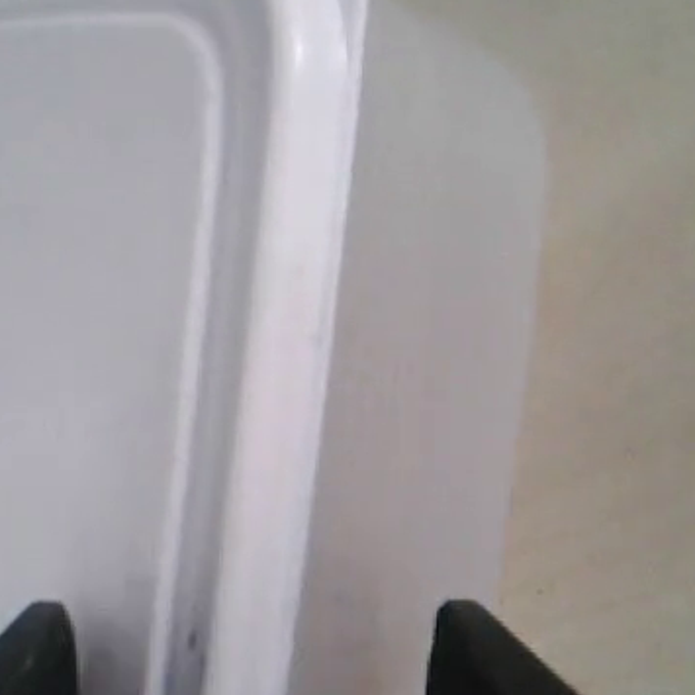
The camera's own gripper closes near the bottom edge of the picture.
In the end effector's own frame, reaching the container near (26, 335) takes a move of 0.032 m left, 0.035 m up and 0.030 m forward.
